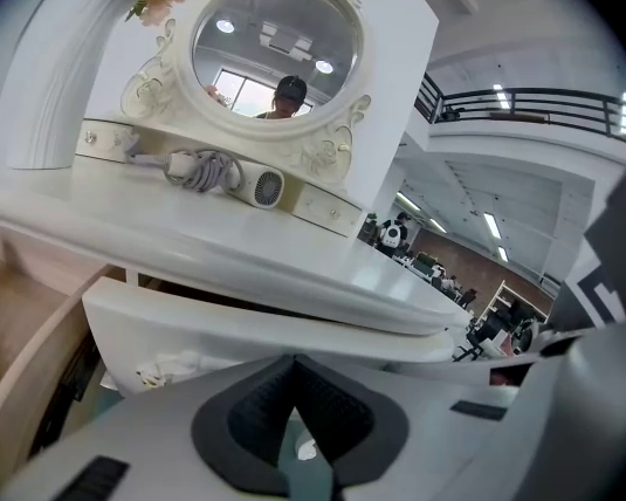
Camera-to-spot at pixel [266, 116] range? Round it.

0.38 m

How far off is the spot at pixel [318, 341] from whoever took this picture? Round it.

0.11 m

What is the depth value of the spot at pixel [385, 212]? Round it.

3.98 m

